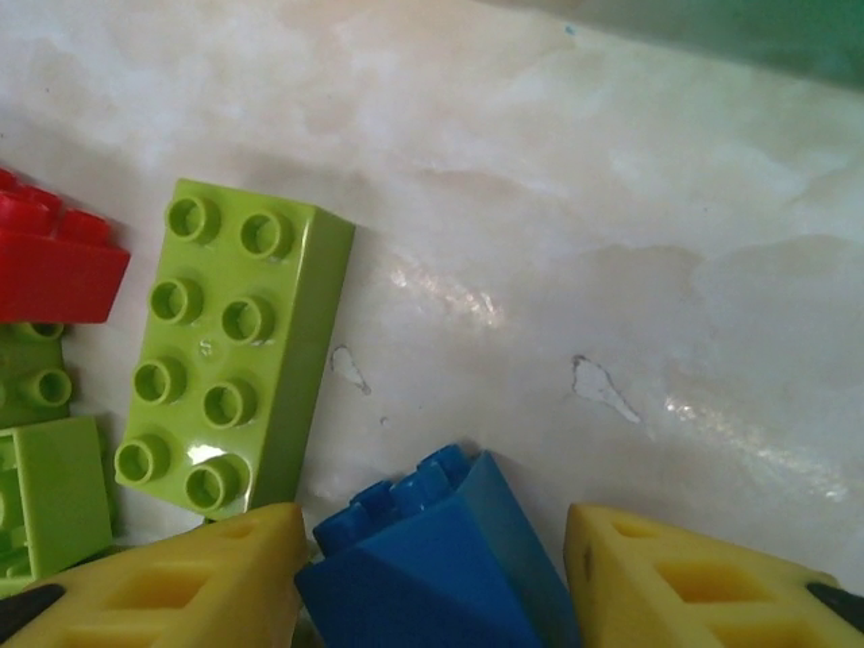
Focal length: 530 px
Is it untrue that the tilted blue brick at (419, 574) is not left of the red brick at (54, 263)?
No.
To crop away whatever lies beyond the tilted blue brick at (419, 574), on the side opposite the red brick at (54, 263), which edge of the image would you trim, right or left?
Right.
If the photo is cropped starting at the upper edge, would the tilted blue brick at (419, 574) be removed before the yellow-green eight-stud brick at (230, 350)?
No.
Were the photo printed and hung upside down on a wall, which of the tilted blue brick at (419, 574) or the yellow-green eight-stud brick at (230, 350) would be seen nearer the floor?
The yellow-green eight-stud brick.
